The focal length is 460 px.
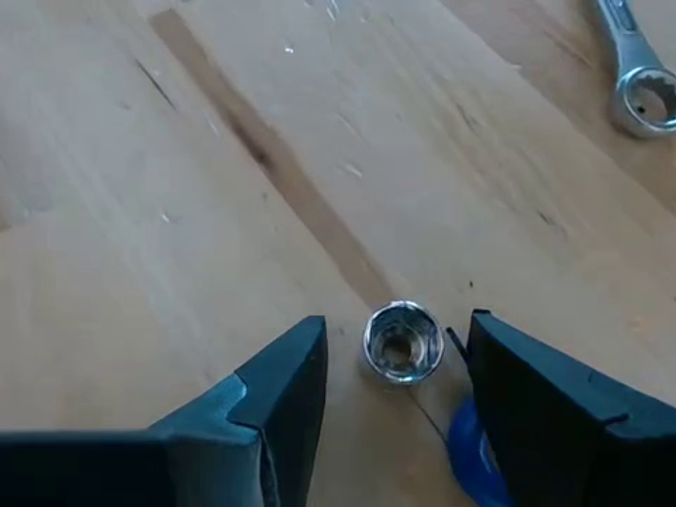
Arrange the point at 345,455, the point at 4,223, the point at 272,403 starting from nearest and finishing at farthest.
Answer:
the point at 272,403 < the point at 345,455 < the point at 4,223

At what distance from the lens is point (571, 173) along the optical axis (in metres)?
0.131

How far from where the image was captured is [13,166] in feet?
0.423

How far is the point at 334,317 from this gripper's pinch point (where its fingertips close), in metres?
0.017

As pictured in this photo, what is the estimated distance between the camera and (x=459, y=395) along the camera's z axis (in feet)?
0.353

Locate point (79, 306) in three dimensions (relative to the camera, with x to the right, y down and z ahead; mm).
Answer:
(-64, 13, 114)

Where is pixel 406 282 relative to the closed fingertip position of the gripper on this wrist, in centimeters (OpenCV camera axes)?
(0.2, -1.1, 0.9)

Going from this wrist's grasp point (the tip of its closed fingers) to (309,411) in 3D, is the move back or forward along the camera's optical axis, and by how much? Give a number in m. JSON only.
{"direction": "back", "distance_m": 0.025}

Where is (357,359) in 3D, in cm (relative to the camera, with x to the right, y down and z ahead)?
(0.5, 2.6, 11.0)

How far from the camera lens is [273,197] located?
0.416ft

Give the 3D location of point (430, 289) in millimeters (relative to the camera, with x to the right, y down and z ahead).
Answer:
(24, 9, 117)

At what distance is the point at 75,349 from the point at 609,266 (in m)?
0.138

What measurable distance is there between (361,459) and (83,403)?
65mm

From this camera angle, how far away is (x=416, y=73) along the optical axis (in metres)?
0.144

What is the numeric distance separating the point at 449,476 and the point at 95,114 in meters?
0.137

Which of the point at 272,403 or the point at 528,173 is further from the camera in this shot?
the point at 528,173

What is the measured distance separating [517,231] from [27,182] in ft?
0.443

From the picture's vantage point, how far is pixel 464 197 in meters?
0.128

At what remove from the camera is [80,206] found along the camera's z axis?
125 mm

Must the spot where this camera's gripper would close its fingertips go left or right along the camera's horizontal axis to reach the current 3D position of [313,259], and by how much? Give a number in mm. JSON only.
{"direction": "left", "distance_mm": 22}

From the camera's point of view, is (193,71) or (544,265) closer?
(544,265)

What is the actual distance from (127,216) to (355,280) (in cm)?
6.3

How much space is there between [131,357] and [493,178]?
0.107 meters

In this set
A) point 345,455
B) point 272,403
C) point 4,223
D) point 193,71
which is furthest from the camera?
point 193,71

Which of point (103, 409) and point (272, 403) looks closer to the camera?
point (272, 403)

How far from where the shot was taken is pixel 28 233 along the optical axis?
12.1 cm

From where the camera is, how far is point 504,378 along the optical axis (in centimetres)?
8.3
